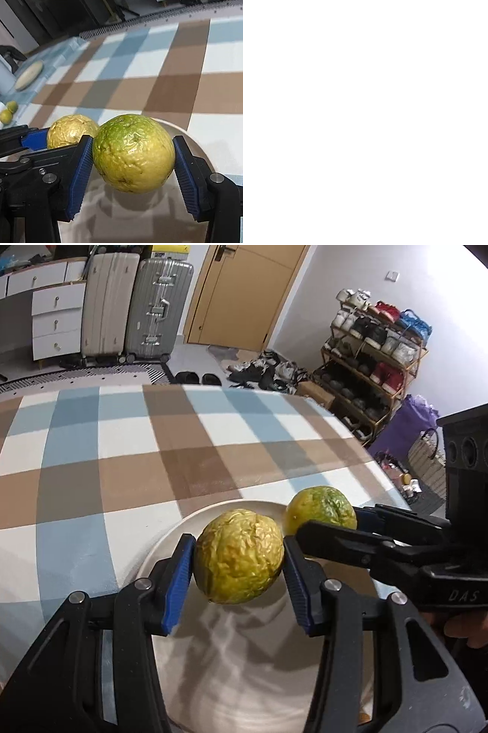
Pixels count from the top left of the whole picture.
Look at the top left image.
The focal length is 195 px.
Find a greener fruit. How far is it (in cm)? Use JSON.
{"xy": [133, 153], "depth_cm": 9.4}
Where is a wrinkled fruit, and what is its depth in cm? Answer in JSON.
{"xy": [72, 131], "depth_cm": 15.2}
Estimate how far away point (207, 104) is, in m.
0.208
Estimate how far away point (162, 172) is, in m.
0.096
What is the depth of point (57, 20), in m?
2.160
